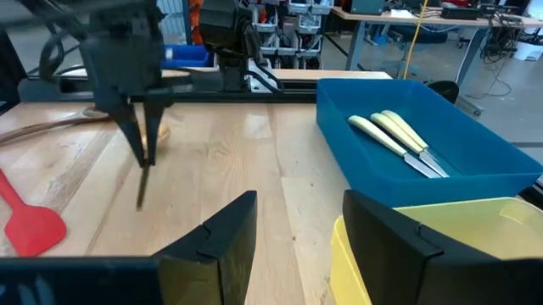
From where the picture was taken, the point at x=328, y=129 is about 40.4 cm away.
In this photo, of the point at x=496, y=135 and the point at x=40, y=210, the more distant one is the point at x=496, y=135.
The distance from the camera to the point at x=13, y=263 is 3.4 cm.
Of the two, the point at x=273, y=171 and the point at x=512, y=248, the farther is the point at x=273, y=171.
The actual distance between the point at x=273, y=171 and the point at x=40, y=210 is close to 25.3 cm.
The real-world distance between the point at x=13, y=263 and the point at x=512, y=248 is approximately 33.7 cm.
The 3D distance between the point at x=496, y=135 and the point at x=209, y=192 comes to 35.0 cm.
